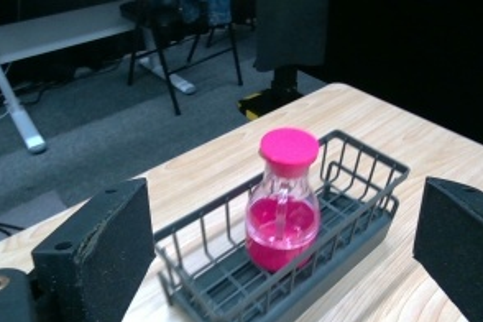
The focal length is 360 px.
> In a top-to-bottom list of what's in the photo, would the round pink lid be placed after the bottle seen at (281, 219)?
no
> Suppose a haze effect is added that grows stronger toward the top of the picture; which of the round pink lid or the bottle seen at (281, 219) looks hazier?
the round pink lid
